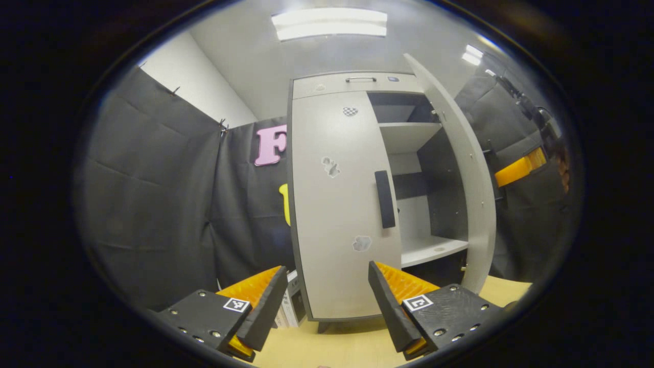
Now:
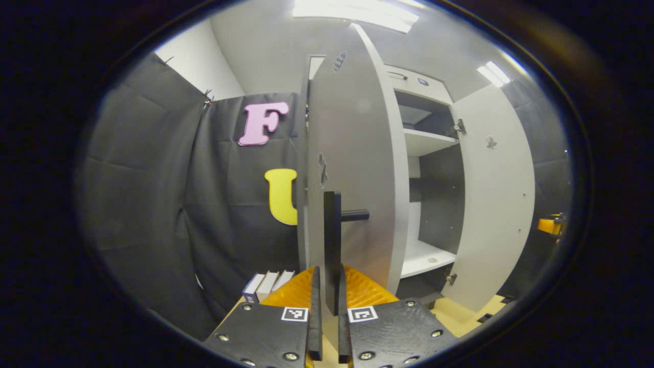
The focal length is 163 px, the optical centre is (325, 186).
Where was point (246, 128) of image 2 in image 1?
[259, 150]
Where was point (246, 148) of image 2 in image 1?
[261, 168]
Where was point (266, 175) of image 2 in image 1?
[280, 189]
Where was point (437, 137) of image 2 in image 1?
[420, 124]
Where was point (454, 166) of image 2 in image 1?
[444, 150]
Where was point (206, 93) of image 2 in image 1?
[221, 122]
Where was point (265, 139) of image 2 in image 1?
[277, 158]
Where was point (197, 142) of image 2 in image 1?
[219, 165]
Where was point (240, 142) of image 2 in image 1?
[256, 163]
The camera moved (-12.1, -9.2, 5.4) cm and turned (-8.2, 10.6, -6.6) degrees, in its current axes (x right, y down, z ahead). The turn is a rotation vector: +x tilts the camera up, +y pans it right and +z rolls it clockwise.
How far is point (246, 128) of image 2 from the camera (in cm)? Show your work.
In image 1: (259, 150)
Lens distortion: too large to triangulate
Depth ≈ 86.7 cm
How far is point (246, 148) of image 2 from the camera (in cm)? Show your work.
In image 1: (261, 168)
Lens distortion: too large to triangulate
Depth ≈ 85.8 cm
